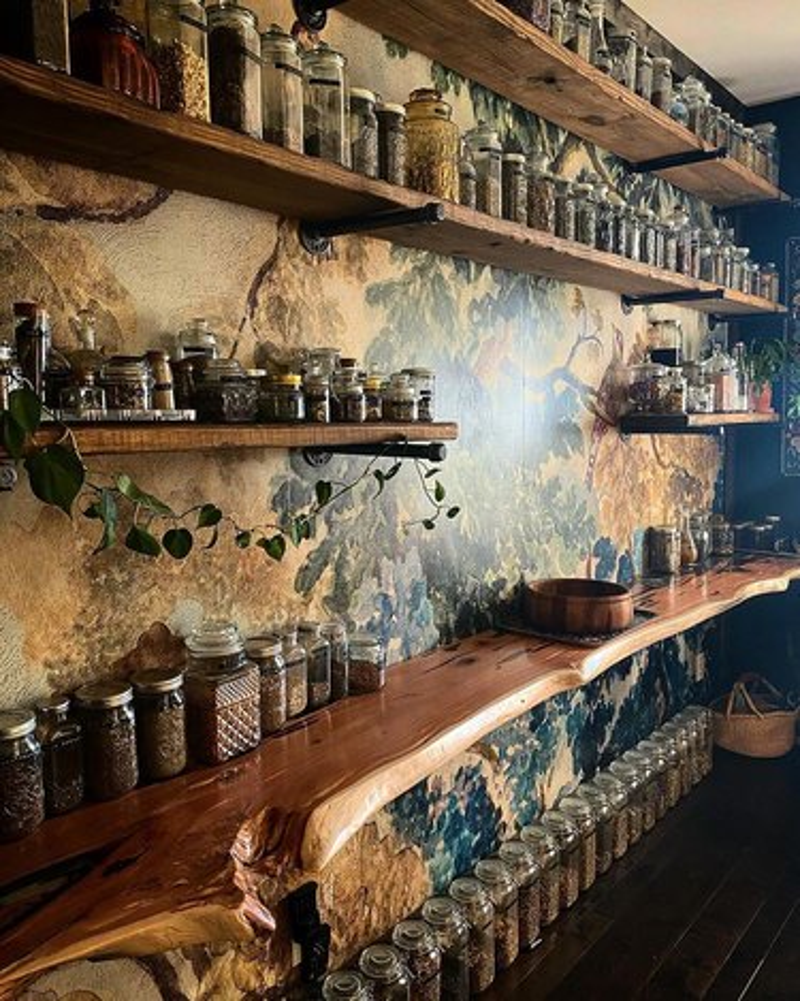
depth of the glass jar at (220,694):
6 ft.
the small glass bottle at (280,88) depth:
6 ft.
the green leaf at (56,477)–the thick wooden plank shelf at (242,434) distance:
1 ft.
farther from viewpoint the black iron bracket at (368,225) vs the green leaf at (56,477):
The black iron bracket.
depth of the thick wooden plank shelf at (242,434):
6 ft.
the surface at (242,733) depth from viewpoint:
7 ft.
measured depth of the surface at (419,558):
9 ft.
